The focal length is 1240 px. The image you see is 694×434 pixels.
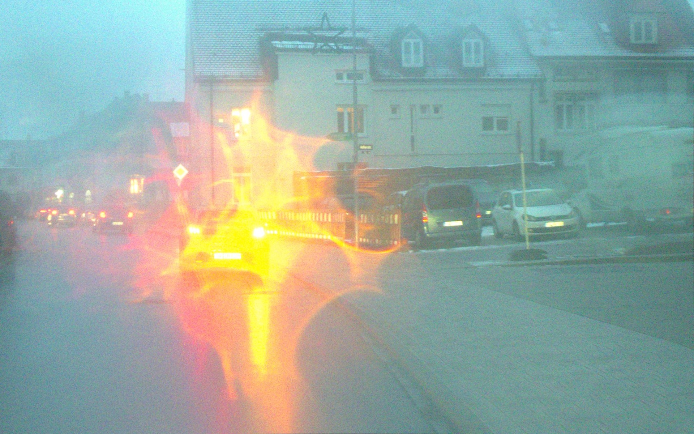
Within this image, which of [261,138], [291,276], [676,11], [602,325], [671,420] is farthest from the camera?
[676,11]

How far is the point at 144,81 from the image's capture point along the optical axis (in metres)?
64.4

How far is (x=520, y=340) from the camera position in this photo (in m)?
12.9

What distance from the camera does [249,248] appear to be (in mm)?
23360

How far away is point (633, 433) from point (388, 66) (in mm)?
49743

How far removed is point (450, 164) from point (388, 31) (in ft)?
23.2

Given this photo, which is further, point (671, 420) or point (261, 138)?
point (261, 138)

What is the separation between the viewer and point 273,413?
29.3 ft

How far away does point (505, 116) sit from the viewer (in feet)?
189

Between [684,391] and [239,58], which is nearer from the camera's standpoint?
[684,391]

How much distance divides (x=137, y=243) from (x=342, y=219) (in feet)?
74.3

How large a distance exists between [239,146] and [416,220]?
75.2 feet

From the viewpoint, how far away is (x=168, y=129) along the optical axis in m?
64.7

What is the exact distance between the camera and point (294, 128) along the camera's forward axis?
55236 mm

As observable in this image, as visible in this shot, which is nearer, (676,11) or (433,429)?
(433,429)

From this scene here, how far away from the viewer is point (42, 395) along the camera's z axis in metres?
9.77

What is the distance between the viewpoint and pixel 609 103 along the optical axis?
5991 centimetres

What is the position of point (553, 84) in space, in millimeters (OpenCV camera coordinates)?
(9683, -5914, 57489)

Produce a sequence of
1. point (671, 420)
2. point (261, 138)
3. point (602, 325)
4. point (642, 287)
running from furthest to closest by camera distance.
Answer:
point (261, 138) → point (642, 287) → point (602, 325) → point (671, 420)

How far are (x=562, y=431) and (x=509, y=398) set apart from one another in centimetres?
121

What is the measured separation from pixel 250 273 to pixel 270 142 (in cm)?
3272

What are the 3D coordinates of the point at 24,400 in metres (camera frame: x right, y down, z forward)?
(-2.46, 1.43, 9.50)

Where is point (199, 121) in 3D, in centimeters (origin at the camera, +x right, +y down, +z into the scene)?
(-761, -475, 6498)
